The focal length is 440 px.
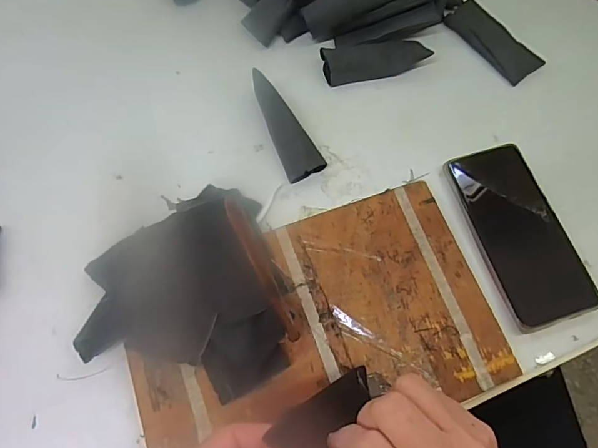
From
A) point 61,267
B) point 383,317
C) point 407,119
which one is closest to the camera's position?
point 383,317

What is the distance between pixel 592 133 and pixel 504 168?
101 mm

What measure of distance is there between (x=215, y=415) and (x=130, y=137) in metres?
0.265

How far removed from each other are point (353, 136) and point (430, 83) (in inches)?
3.95

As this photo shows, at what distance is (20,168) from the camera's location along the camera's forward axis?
42.4 centimetres

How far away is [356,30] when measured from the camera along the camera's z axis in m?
0.445

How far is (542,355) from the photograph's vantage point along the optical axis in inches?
13.31

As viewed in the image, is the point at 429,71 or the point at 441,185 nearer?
the point at 441,185

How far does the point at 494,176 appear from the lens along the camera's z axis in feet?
1.314

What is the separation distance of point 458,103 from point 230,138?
8.95 inches

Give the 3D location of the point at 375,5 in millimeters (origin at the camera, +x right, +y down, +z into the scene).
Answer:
(75, -215, 429)

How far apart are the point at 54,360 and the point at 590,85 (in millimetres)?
547

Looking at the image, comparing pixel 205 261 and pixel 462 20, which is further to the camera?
pixel 462 20

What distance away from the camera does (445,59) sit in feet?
1.458

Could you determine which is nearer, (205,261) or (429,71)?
(205,261)

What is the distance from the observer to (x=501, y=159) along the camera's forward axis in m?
0.401

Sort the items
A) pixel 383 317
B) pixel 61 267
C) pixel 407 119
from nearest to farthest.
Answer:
pixel 383 317
pixel 61 267
pixel 407 119

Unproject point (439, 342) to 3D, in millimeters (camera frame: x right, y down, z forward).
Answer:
(109, 92, 333)

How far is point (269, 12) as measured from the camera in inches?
17.68

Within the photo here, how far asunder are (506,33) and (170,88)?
1.139ft

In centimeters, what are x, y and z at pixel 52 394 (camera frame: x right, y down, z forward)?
(-18.1, 12.6, 34.3)

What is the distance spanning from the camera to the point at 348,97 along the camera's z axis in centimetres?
44.1

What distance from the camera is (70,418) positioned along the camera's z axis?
0.335m
